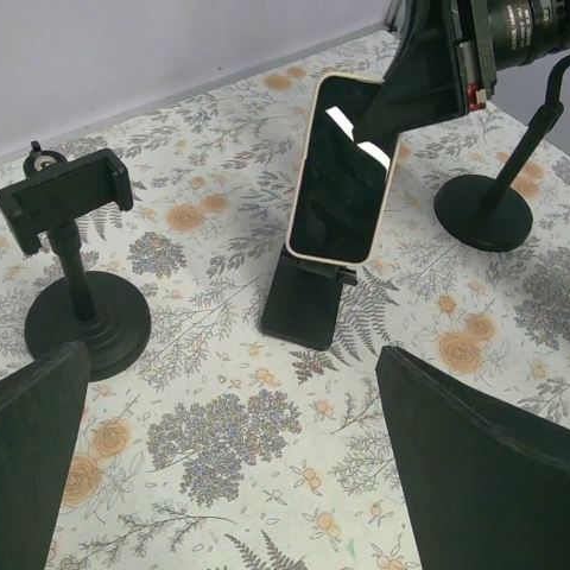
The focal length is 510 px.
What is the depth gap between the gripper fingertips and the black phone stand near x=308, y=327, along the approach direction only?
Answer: Around 8.1 inches
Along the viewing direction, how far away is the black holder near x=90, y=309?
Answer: Around 17.5 inches
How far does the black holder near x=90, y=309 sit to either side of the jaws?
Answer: Left by 5.1 inches
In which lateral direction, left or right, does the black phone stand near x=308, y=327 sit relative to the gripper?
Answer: Right
